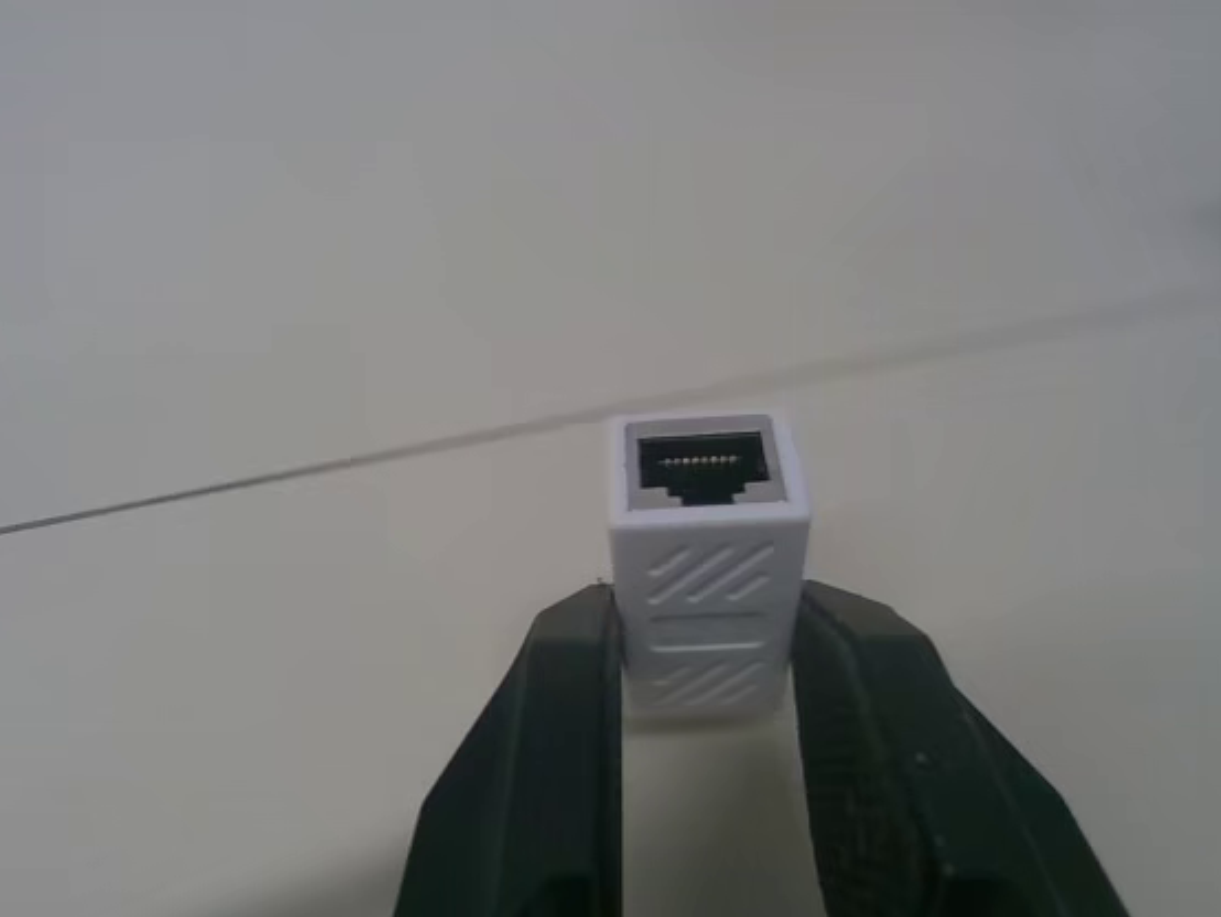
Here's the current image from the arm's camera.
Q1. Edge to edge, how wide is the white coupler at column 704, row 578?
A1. approximately 20 millimetres

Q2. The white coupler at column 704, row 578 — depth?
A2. approximately 90 millimetres

